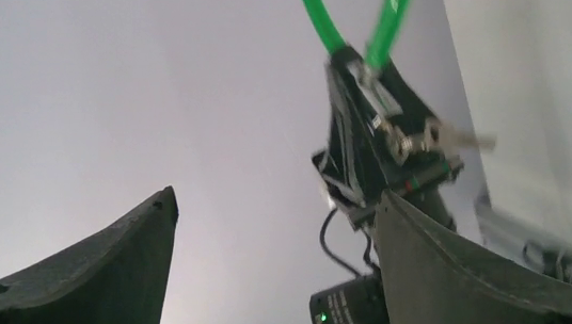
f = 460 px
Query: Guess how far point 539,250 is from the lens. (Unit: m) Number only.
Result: 0.586
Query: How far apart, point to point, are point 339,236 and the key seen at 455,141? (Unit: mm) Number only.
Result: 541
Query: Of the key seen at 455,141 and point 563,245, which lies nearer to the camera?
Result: key seen at 455,141
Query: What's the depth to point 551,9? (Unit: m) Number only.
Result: 0.440
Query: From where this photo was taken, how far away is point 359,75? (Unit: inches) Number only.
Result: 10.4
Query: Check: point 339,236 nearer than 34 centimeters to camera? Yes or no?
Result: no
